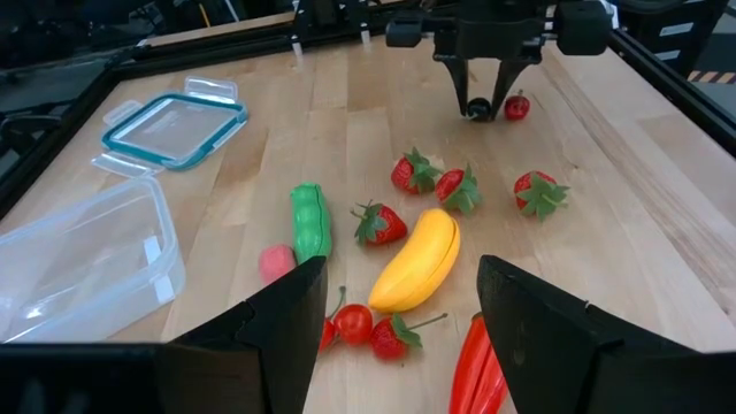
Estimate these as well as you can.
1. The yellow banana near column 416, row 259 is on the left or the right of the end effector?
right
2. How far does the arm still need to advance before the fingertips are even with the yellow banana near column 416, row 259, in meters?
0.127
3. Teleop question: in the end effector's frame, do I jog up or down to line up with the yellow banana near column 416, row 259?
down
